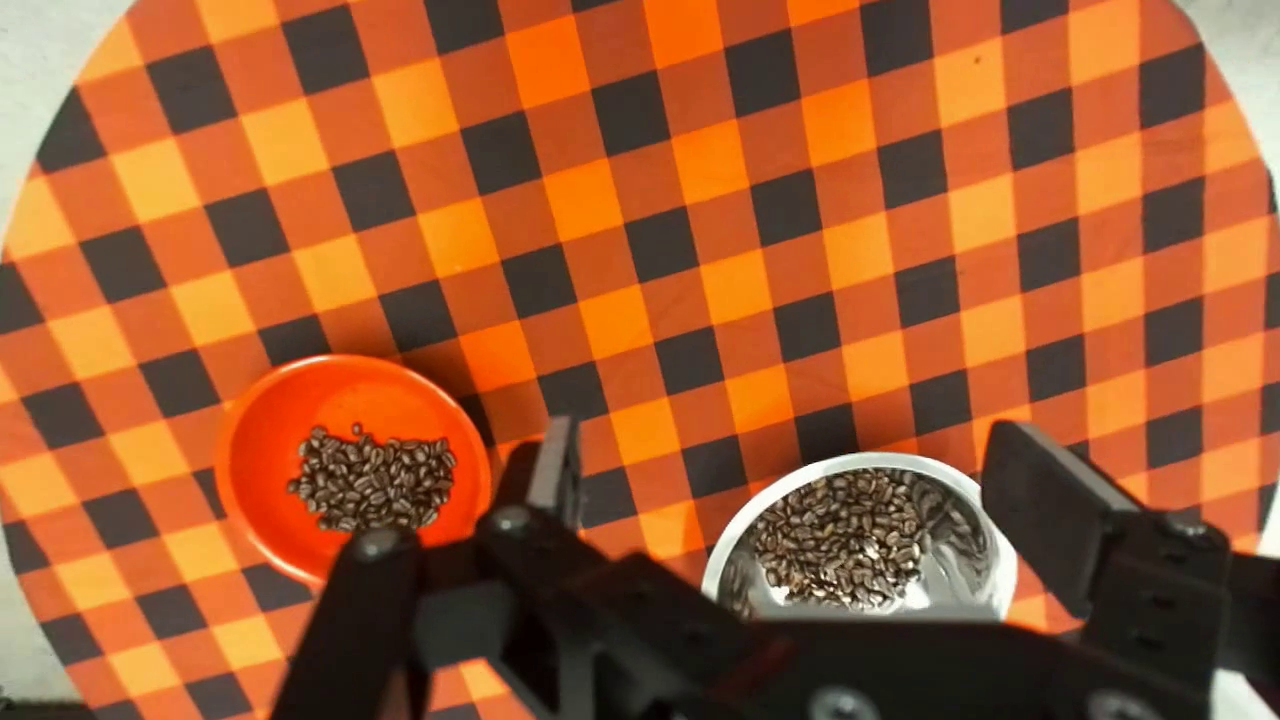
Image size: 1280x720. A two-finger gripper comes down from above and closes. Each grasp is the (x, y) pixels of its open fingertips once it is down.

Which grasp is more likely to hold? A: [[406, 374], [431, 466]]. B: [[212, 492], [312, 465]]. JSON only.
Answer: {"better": "B", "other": "finger_hits_object"}

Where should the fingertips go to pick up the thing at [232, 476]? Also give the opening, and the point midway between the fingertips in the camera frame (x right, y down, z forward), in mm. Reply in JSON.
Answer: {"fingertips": [[337, 311], [373, 404]], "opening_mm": 64, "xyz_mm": [-181, -1, 466]}

